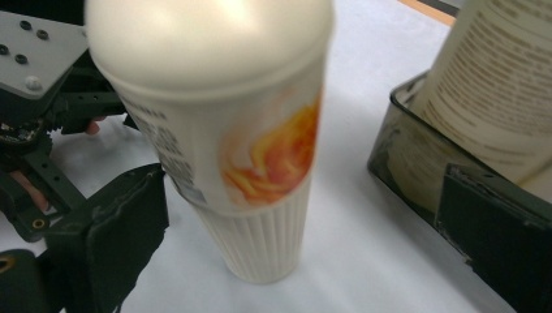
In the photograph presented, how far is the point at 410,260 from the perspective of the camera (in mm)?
190

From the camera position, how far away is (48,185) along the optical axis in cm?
16.7

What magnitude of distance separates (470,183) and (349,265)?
132mm

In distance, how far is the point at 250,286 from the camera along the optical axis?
18.5cm

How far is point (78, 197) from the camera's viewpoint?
171 millimetres

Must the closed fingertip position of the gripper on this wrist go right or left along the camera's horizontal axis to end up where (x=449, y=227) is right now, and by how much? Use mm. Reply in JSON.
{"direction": "right", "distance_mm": 42}

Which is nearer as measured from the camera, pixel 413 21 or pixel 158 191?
pixel 158 191

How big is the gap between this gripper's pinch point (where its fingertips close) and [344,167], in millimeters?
132

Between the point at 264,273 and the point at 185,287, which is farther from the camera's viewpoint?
the point at 185,287

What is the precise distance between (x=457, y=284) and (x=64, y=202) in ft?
0.813

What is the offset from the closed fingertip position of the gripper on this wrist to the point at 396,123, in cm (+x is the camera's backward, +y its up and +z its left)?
(-6.5, 3.0, -6.7)

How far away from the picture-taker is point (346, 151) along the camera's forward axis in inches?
9.60

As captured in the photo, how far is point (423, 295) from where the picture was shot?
0.177 m

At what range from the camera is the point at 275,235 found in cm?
12.7

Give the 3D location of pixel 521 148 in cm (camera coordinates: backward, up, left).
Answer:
(-13.6, 0.4, -11.9)

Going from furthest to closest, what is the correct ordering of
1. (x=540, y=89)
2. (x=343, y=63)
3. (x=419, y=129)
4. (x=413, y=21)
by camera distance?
(x=413, y=21), (x=343, y=63), (x=419, y=129), (x=540, y=89)

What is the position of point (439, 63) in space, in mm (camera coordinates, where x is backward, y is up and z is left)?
(-152, 51, -89)

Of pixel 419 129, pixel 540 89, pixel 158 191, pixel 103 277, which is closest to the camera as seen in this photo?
pixel 103 277

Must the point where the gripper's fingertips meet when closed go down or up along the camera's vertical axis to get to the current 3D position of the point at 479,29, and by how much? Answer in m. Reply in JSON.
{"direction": "up", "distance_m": 0.063}

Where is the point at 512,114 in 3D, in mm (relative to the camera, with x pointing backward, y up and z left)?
(-125, 19, -106)

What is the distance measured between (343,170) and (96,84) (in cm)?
20.7

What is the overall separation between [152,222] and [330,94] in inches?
9.41

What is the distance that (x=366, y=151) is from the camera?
24.3cm

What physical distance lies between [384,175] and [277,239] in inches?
4.80

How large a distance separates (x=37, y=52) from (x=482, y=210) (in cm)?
20.2

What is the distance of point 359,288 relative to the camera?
0.593ft

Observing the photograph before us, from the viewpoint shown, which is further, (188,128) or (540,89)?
(540,89)
